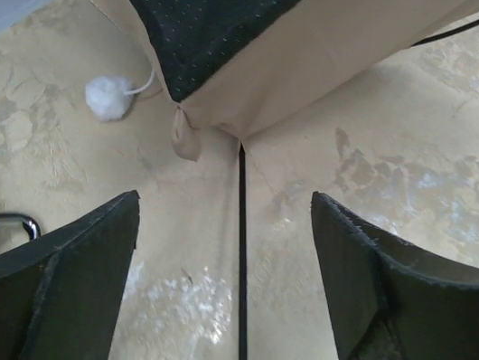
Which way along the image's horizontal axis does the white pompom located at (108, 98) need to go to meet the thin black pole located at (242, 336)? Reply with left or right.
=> right
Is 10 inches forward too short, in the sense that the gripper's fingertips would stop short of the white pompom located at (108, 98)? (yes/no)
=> no
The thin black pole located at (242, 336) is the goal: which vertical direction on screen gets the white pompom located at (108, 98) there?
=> down
